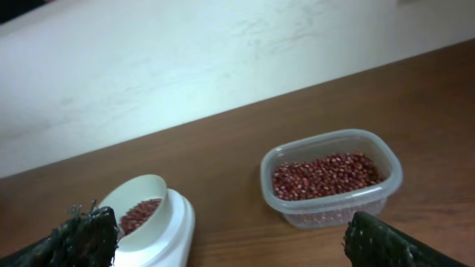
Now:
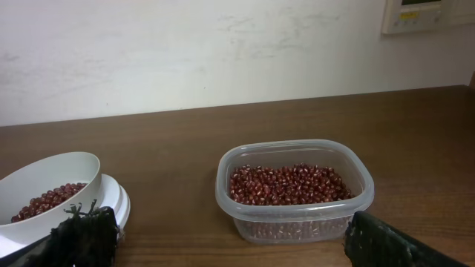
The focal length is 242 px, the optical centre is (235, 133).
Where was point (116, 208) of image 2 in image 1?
[184, 217]
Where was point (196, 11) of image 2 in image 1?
[211, 24]
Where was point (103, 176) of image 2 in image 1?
[168, 191]
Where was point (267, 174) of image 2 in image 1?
[304, 168]
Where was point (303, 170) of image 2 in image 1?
[335, 159]
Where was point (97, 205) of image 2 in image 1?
[170, 218]
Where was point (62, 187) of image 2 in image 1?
[139, 204]
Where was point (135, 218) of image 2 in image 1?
[200, 220]
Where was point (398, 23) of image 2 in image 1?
out of view
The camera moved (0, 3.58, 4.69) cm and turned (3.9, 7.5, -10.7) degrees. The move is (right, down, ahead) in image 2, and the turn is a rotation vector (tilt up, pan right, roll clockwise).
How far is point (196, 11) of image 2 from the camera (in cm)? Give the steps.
Match in image 1: (211, 24)
Lens distortion: small
Without the rotation = (211, 24) rotated by (-3.9, -7.5, 10.7) degrees = (199, 36)
Shift in y = 36 - 11 = 25 px
Pixels from centre = 36 - 133 = -97 px
Depth = (focal length * move down - pixels from centre * move ahead) / shift = (242 * 3.58 - (-97) * 4.69) / 25 = (866.36 - (-454.93)) / 25 = 1321.29 / 25 = 52.9 cm
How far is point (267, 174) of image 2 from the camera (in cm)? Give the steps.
Match in image 1: (304, 168)
Lens distortion: small
Without the rotation = (304, 168) rotated by (-3.9, -7.5, 10.7) degrees = (263, 193)
Shift in y = 193 - 174 = 19 px
Pixels from centre = 193 - 133 = 60 px
Depth = (focal length * move down - pixels from centre * move ahead) / shift = (242 * 3.58 - 60 * 4.69) / 19 = (866.36 - 281.4) / 19 = 584.96 / 19 = 30.8 cm
